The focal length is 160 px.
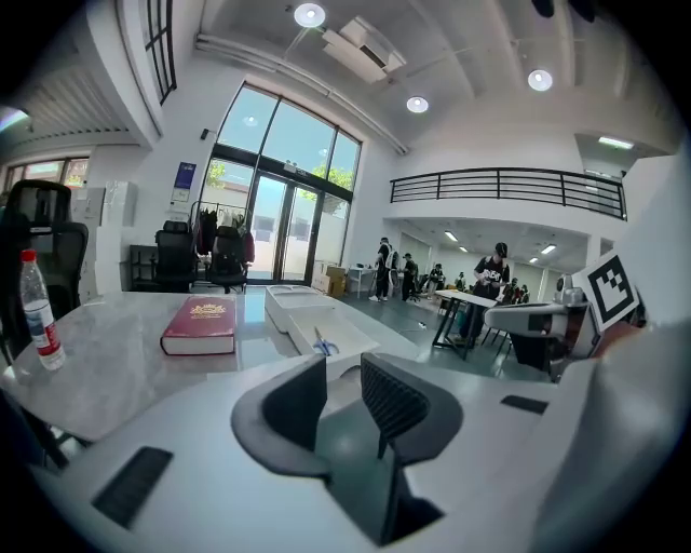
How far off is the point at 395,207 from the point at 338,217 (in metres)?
1.774

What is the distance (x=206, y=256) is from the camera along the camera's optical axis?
205.9cm

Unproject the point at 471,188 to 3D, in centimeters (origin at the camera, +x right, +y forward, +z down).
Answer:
(298.6, 305.0, -208.8)

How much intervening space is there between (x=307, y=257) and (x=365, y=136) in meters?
3.824

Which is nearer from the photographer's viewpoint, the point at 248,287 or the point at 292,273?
the point at 248,287

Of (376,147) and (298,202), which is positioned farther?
(376,147)

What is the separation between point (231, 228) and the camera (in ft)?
7.095

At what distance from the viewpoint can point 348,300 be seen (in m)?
3.510

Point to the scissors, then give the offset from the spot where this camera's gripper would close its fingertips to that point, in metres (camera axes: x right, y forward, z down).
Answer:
(322, 347), offset (-0.071, 0.300, 0.136)

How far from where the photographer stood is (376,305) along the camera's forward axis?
3.533 meters

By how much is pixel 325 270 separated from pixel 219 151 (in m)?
3.169

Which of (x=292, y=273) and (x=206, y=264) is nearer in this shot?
(x=206, y=264)

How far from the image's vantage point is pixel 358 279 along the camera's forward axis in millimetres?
3993

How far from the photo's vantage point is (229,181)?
2.442 m

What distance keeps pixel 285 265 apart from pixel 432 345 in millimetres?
3246

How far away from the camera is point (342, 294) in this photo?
376.9 cm

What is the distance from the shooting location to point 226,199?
2.491 metres

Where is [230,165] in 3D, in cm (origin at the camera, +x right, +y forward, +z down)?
(-218.8, 236.3, -209.3)
